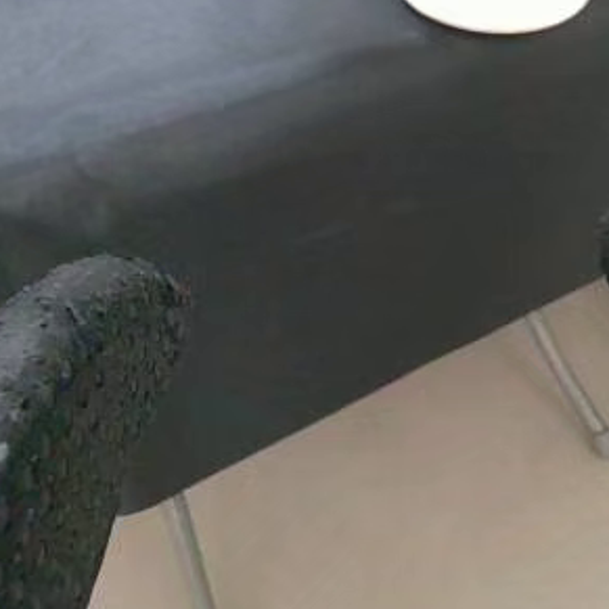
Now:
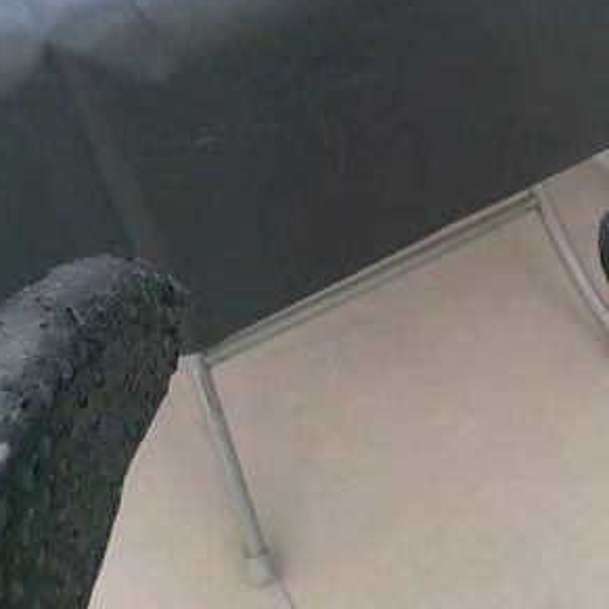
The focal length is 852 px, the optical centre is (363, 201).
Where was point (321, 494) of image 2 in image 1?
[290, 585]
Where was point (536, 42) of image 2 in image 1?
[509, 186]
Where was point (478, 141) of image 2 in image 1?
[446, 285]
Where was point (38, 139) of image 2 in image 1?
out of view
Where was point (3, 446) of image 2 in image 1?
on the gripper
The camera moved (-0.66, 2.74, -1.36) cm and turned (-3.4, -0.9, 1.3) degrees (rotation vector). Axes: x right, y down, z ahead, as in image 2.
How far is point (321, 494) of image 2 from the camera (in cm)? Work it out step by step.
Same point in image 1: (290, 585)
Lens distortion: small
With the camera's turn undone = (290, 585) rotated by (3.4, 0.9, -1.3) degrees = (313, 527)
Parallax in y = 527 - 494 = 33 px
Pixels from centre = 527 - 201 = 326 px
Depth = (focal length · move down - pixels from centre · move ahead) / parallax = (852 · 2.74 - 326 · (-1.36)) / 33 = (2334.48 - (-443.36)) / 33 = 2777.84 / 33 = 84.2 cm
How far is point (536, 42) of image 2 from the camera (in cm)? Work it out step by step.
Same point in image 1: (509, 186)
Lens distortion: small
With the camera's turn undone = (509, 186) rotated by (3.4, 0.9, -1.3) degrees = (522, 132)
Parallax in y = 132 - 42 = 90 px
Pixels from centre = 132 - 201 = -69 px
Depth = (focal length · move down - pixels from centre · move ahead) / parallax = (852 · 2.74 - (-69) · (-1.36)) / 90 = (2334.48 - 93.84) / 90 = 2240.64 / 90 = 24.9 cm
